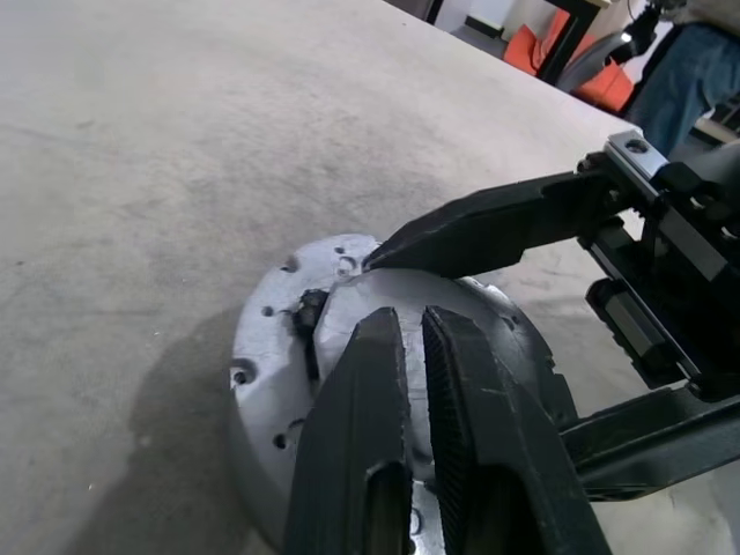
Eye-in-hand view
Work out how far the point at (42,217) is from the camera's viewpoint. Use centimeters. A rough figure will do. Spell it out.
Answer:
Fourteen centimetres
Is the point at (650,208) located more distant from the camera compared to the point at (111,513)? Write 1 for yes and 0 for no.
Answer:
1
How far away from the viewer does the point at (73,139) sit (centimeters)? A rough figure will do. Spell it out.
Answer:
Seventeen centimetres
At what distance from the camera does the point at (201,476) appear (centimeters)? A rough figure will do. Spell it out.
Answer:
Ten centimetres
